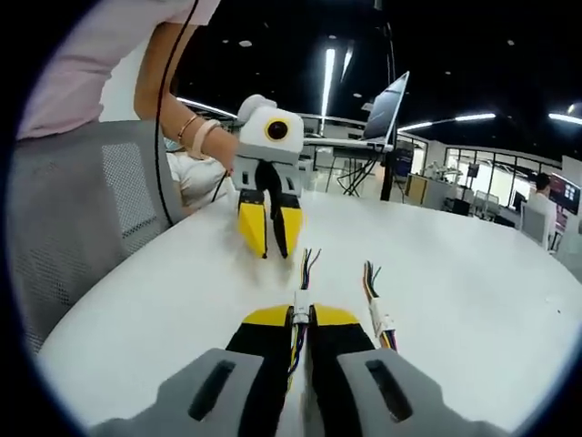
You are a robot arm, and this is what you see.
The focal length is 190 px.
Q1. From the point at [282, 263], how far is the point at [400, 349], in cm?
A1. 12.8cm or so.

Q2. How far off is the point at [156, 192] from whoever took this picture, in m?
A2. Somewhere near 0.219m.

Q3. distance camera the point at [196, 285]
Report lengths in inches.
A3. The point at [196, 285] sits about 5.3in away.

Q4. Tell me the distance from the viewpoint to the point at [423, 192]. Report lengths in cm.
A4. That's 399.2cm.

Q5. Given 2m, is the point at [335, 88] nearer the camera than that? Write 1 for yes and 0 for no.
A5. 0

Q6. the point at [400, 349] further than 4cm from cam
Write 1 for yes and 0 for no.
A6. 1

